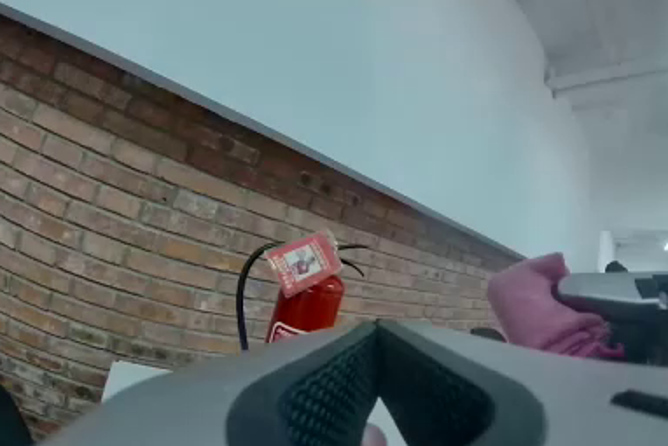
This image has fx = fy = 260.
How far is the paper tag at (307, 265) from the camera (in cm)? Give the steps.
Real size ≈ 8.7 cm
Edges: (295, 241), (316, 281)
Size in the image = √((316 - 295)² + (281 - 241)²) = 45 px
Distance from the camera = focal length × real size / size in the image = 260 × 8.7 / 45 = 50.3 cm
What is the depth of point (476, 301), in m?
1.404
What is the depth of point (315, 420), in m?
0.066
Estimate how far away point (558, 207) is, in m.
1.926
